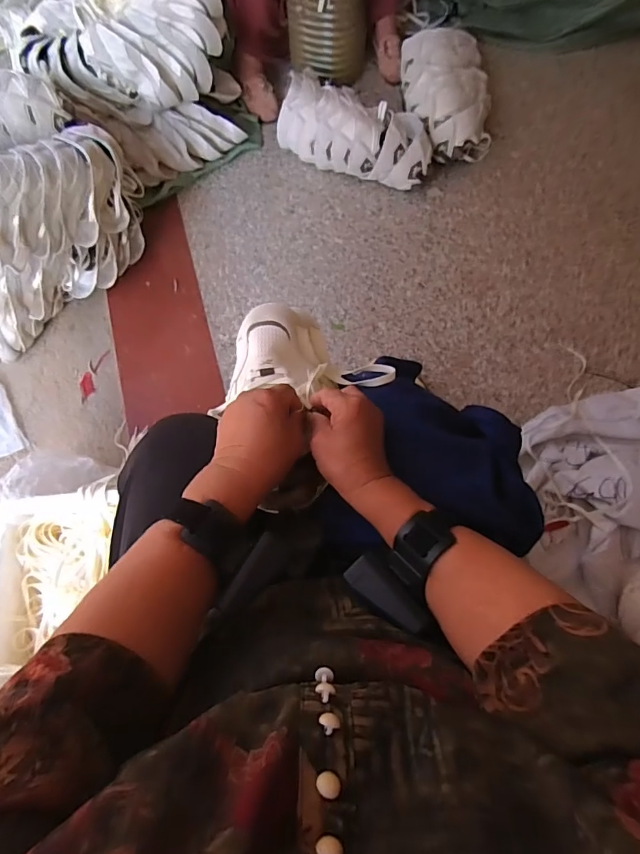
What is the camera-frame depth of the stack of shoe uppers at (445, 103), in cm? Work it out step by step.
Opposite edges: (438, 27), (456, 160)
True size parallel to the image plane ≈ 33.4 cm
Apparent size = √((456 − 438)² + (160 − 27)²) = 134 px
Focal length ≈ 450 px
Depth = focal length × true size ÷ apparent size = 450 × 33.4 ÷ 134 = 112.2 cm
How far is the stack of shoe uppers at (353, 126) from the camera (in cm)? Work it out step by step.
Opposite edges: (281, 106), (430, 164)
True size parallel to the image plane ≈ 38.7 cm
Apparent size = √((430 − 281)² + (164 − 106)²) = 160 px
Depth = focal length × true size ÷ apparent size = 450 × 38.7 ÷ 160 = 108.8 cm
